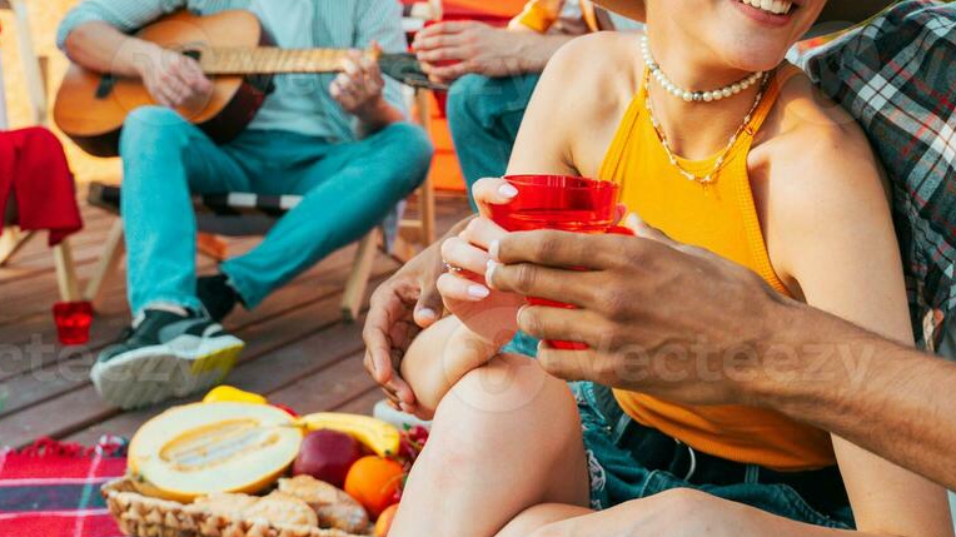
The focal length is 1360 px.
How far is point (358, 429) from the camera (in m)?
2.754
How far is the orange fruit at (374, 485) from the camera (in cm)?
252.7
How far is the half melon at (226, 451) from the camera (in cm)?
267.2
